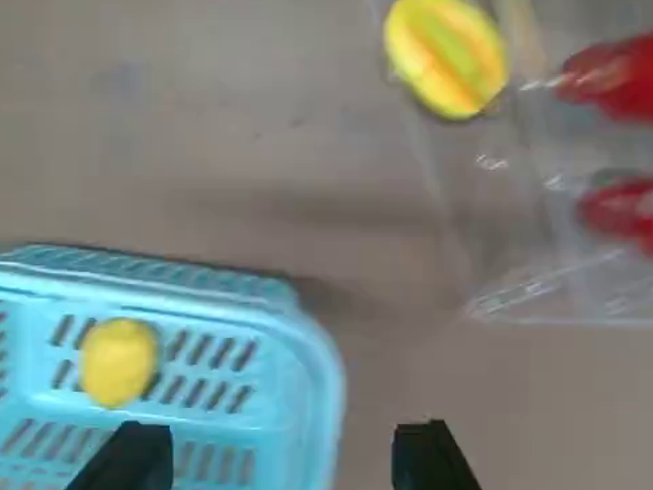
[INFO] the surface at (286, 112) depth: 45.0 cm
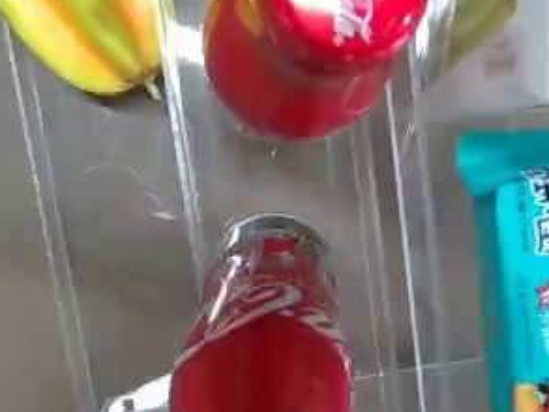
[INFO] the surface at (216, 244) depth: 38.6 cm
